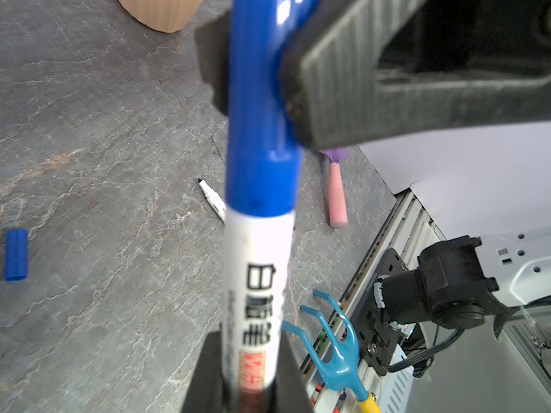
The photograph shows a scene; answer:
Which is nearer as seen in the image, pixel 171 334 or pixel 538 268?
pixel 171 334

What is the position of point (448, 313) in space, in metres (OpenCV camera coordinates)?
(0.192, 0.111, 0.371)

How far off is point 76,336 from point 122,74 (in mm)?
264

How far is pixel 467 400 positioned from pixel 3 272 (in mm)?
619

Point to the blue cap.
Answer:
(260, 106)

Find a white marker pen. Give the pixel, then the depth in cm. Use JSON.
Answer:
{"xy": [256, 286], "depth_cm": 5.6}

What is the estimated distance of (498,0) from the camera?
6.8 centimetres

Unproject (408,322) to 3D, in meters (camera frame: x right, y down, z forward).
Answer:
(0.171, 0.140, 0.427)

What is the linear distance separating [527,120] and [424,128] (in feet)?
0.098

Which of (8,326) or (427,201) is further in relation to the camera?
(427,201)

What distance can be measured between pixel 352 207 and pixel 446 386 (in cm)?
27.4

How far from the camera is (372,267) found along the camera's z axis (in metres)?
0.487

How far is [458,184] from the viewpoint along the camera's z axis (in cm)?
66.4

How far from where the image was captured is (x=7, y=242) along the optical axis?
0.196 m

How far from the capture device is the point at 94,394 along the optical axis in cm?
20.8

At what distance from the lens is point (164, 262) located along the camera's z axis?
0.276m

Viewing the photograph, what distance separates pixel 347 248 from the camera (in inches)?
18.46

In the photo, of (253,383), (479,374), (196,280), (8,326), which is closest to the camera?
(253,383)

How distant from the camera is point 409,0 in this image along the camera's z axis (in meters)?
0.043
